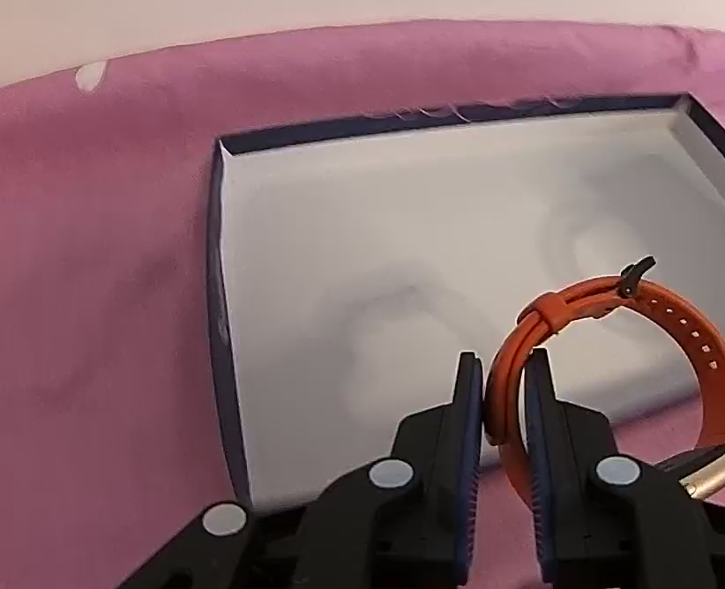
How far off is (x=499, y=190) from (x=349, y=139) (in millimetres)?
85

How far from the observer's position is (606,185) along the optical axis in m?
0.280

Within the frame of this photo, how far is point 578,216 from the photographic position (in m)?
0.266

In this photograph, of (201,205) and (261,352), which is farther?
(201,205)

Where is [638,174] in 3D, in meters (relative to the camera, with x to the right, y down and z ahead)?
(0.162, -0.071, 0.286)

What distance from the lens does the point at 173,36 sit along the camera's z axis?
30.4 cm

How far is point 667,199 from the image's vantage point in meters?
0.274

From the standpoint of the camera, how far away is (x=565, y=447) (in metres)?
0.083

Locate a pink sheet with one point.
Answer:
(18,296)

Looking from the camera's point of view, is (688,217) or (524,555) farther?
(688,217)

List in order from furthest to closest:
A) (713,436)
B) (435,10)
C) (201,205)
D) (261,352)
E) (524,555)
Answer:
(435,10), (201,205), (261,352), (524,555), (713,436)

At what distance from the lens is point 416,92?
0.337m

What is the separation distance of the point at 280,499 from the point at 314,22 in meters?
0.275

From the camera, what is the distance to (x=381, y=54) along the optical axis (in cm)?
31.7

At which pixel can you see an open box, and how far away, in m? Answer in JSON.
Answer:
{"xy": [248, 155], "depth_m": 0.276}

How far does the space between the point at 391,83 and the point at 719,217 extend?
22.3cm

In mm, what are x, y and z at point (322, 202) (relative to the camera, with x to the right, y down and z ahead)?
(-21, -46, 275)

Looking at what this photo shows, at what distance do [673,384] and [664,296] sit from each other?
0.387 feet

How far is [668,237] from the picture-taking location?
257mm
